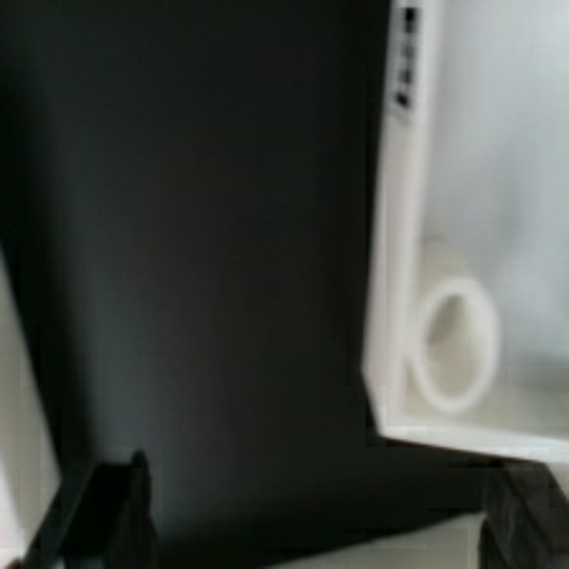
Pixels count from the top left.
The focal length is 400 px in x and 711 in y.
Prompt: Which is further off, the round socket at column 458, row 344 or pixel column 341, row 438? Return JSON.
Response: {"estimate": "pixel column 341, row 438"}

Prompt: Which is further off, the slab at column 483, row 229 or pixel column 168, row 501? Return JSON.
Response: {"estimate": "pixel column 168, row 501"}

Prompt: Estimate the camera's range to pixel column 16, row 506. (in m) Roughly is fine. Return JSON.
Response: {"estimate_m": 0.17}

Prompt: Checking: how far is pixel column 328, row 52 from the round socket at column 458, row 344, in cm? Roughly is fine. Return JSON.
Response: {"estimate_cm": 9}

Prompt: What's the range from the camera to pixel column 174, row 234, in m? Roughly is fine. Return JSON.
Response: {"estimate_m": 0.17}

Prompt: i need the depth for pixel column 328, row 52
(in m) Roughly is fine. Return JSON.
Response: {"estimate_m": 0.16}

